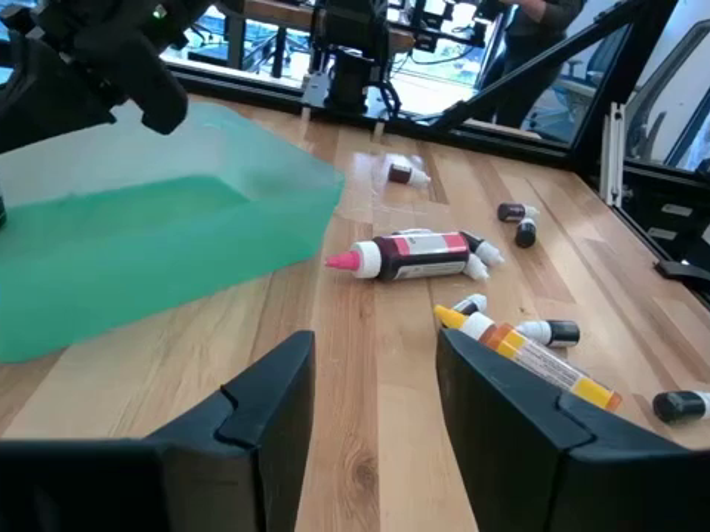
distance from camera to the surface at [420, 212]?

About 50.6 centimeters

the green tray seen at [156, 275] or the pink-tipped bottle seen at [416, 254] nearer to camera

The green tray

Depth estimate for the orange tube seen at [533, 353], please.

About 29.1 centimeters

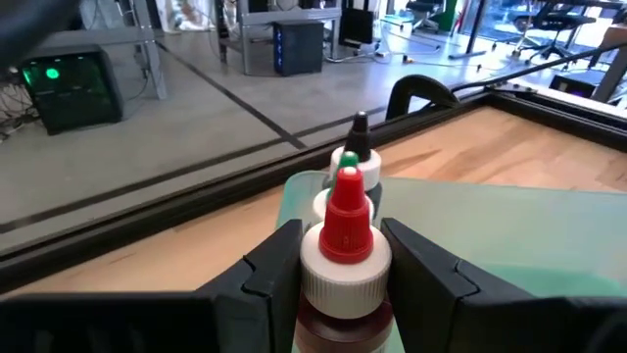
distance from camera to the dark red food coloring bottle seen at [343, 246]?

About 8.5 centimeters

the surface at [575, 218] or the surface at [232, 185] nearer to camera

The surface at [575, 218]

Depth estimate for the surface at [572, 233], please.

About 22.3 centimeters

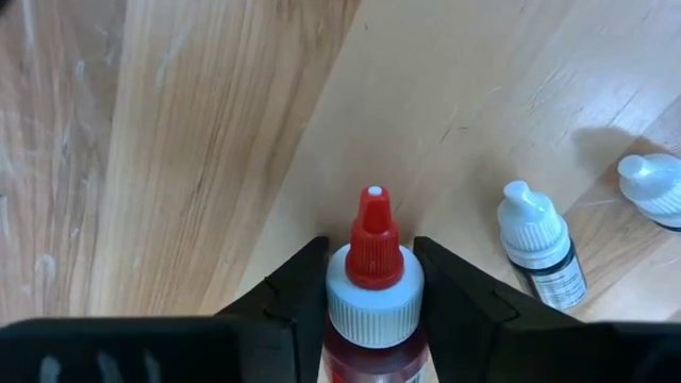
distance from camera to the red-tipped bottle seen at [372, 279]?

About 8.3 centimeters

the surface at [483, 186] or the surface at [310, 50] nearer to camera

The surface at [310, 50]

Depth estimate for the surface at [608, 94], please.

About 8.9 centimeters

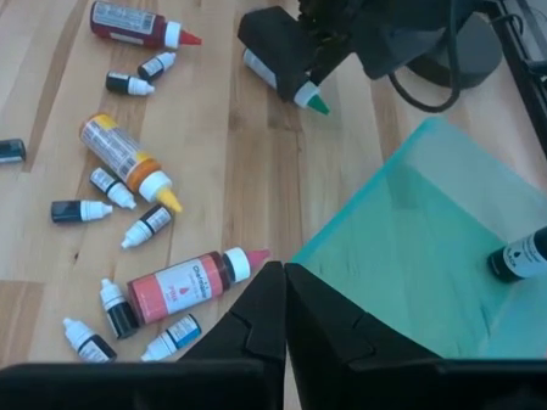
distance from camera to the tray seen at [427, 251]?

About 41.0 centimeters

the surface at [38, 158] or the pink-capped red bottle seen at [185, 286] nearer to camera

The pink-capped red bottle seen at [185, 286]

Depth estimate for the surface at [182, 32], please.

About 43.8 centimeters

